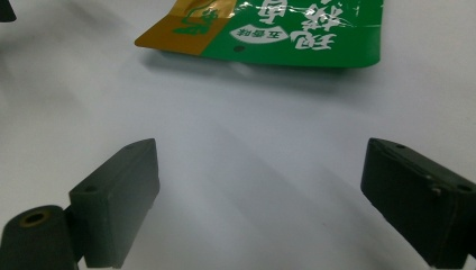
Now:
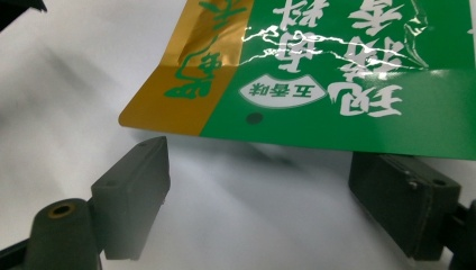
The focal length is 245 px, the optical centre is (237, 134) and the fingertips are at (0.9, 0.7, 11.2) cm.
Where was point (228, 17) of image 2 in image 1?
out of view
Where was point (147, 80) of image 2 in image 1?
[158, 22]
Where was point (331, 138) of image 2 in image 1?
[288, 59]
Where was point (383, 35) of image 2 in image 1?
[331, 4]
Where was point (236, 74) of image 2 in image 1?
[228, 23]
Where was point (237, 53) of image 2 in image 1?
[230, 10]
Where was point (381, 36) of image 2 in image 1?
[329, 4]
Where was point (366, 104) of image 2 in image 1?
[312, 43]
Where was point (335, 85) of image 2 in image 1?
[296, 32]
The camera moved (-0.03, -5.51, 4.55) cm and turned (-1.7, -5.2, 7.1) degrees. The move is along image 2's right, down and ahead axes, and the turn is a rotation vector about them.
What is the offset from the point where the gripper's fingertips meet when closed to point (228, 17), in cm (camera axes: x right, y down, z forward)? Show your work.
In image 1: out of view, so can't triangulate
Depth ≈ 15.2 cm
Right of the camera = (x - centre x) · depth / focal length = (228 - 237) · 15.2 / 245 = -0.6 cm
Down from the camera = (y - centre y) · depth / focal length = (17 - 134) · 15.2 / 245 = -7.3 cm
From the fingertips = (right, down, depth) - fingertips = (-0.6, -7.3, 15.2) - (0.9, 0.7, 11.2) = (-1.5, -8.0, 4.0) cm
Between the fingers? no
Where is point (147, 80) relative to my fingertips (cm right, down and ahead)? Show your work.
In image 1: (158, 22)
Lens distortion: small
Corrected for the turn = (158, 22) rotated by (1.7, 5.2, -7.1) degrees = (168, 25)
Shift in y = 25 - 80 = -55 px
Pixels from centre = 25 - 134 = -109 px
Depth = (focal length · move down - pixels from centre · move ahead) / shift = (245 · (-5.51) - (-109) · 4.55) / (-55) = (-1349.95 - (-495.95)) / (-55) = -854 / (-55) = 15.5 cm
Right of the camera = (x - centre x) · depth / focal length = (147 - 237) · 15.5 / 245 = -5.7 cm
Down from the camera = (y - centre y) · depth / focal length = (80 - 134) · 15.5 / 245 = -3.4 cm
From the fingertips = (right, down, depth) - fingertips = (-5.7, -3.4, 15.5) - (0.9, 0.7, 11.2) = (-6.6, -4.1, 4.3) cm
Between the fingers? no
